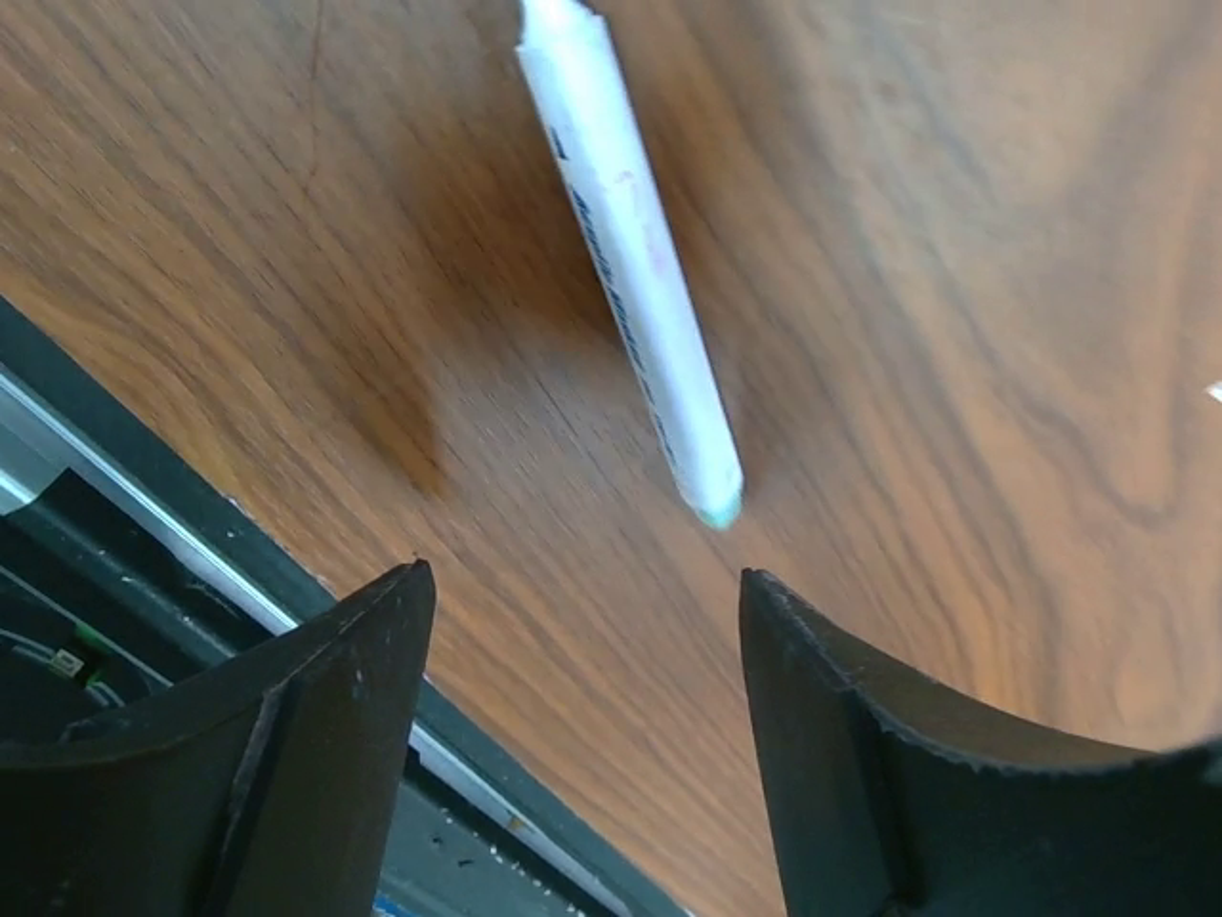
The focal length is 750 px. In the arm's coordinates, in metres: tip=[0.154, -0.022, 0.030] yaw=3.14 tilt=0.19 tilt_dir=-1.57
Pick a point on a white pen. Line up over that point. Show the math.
White pen: pixel (566, 52)
Going straight down, the gripper lands at: (585, 512)
Error right in the picture: about -0.001 m
Error up in the picture: about 0.092 m
Picture right, in the arm's axes = (cos(yaw), sin(yaw)) = (cos(3.14), sin(3.14)) = (-1.000, 0.002)
Picture up, in the arm's axes = (-sin(yaw), cos(yaw)) = (-0.002, -1.000)
Move = error right * picture right + error up * picture up = -0.001 * (-1.000, 0.002) + 0.092 * (-0.002, -1.000) = (0.001, -0.092) m
Target = tip + move = (0.154, -0.022) + (0.001, -0.092) = (0.155, -0.114) m
Distance to move = sqrt(0.001^2 + (-0.092)^2) = 0.092 m
Lined up already (within 0.02 m)? 0.092 >= 0.02, so no
